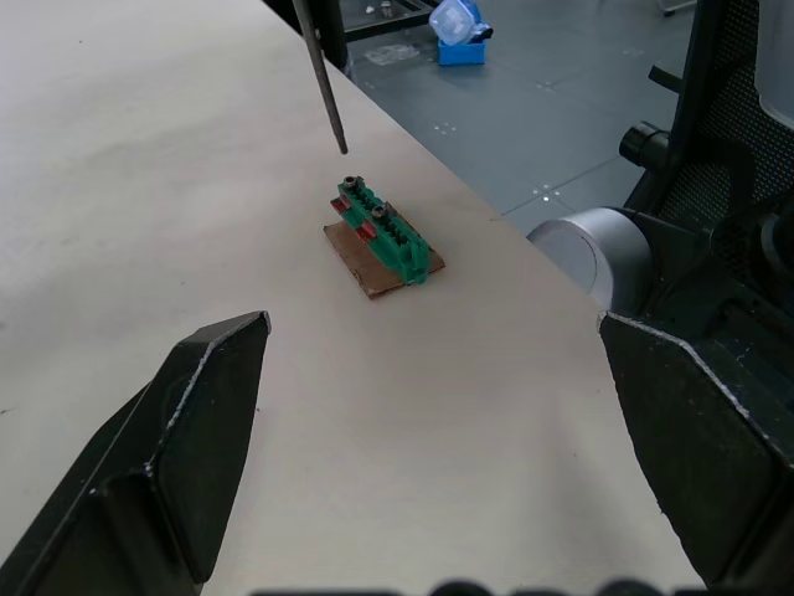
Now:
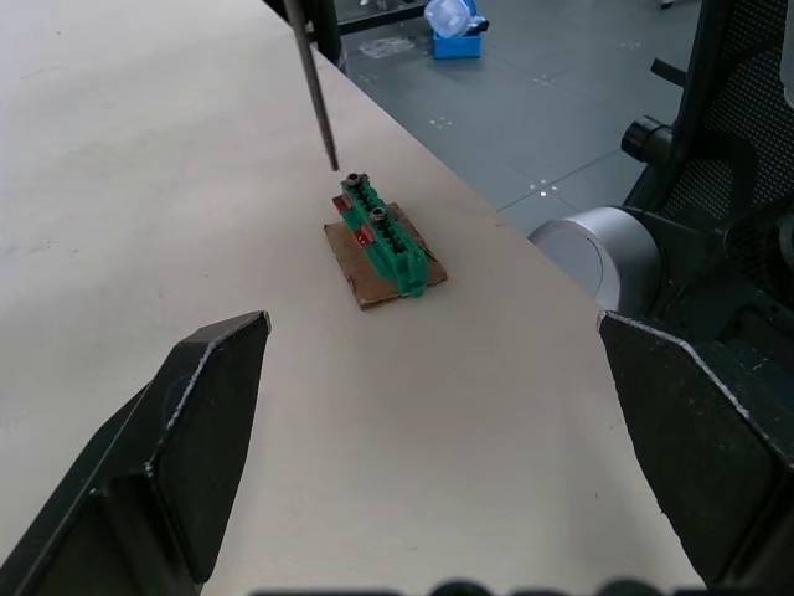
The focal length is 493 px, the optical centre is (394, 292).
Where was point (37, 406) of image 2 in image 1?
[72, 380]
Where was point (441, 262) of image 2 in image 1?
[439, 254]
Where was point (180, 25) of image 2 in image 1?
[194, 34]
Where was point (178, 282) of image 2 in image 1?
[197, 271]
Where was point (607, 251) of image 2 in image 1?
[600, 249]
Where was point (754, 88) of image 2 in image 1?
[746, 95]
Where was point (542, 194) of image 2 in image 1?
[545, 199]
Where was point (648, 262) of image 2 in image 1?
[640, 260]
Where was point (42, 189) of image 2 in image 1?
[69, 187]
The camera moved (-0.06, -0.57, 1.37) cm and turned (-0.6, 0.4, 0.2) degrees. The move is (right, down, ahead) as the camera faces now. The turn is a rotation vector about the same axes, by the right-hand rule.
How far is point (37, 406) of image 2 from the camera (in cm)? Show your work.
In image 1: (72, 380)
Lens distortion: small
Without the rotation = (72, 380) rotated by (0.6, -0.4, -0.2) degrees = (68, 376)
Disparity in x = 68 - 37 = 31 px
Pixels from centre = 68 - 394 = -326 px
Depth = (focal length * move right - pixels from centre * move ahead) / disparity = (493 * (-0.06) - (-326) * 1.37) / 31 = (-29.58 - (-446.62)) / 31 = 417.04 / 31 = 13.5 cm
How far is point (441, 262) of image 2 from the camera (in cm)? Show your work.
In image 1: (439, 254)
Lens distortion: small
Without the rotation = (439, 254) rotated by (0.6, -0.4, -0.2) degrees = (435, 249)
Disparity in y = 249 - 262 = -13 px
Pixels from centre = 249 - 292 = -43 px
Depth = (focal length * move down - pixels from centre * move ahead) / disparity = (493 * (-0.57) - (-43) * 1.37) / (-13) = (-281.01 - (-58.91)) / (-13) = -222.1 / (-13) = 17.1 cm
